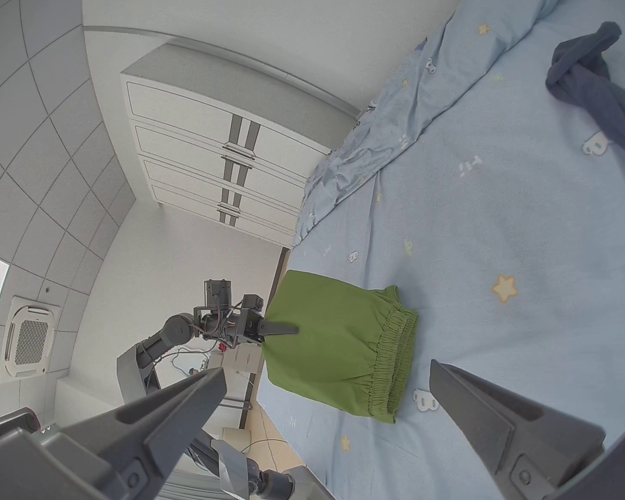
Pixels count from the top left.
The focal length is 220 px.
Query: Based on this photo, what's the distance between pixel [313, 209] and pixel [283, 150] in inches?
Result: 23.2 in
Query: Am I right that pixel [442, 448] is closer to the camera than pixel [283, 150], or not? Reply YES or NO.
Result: YES
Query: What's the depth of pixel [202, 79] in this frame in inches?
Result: 44.5 in
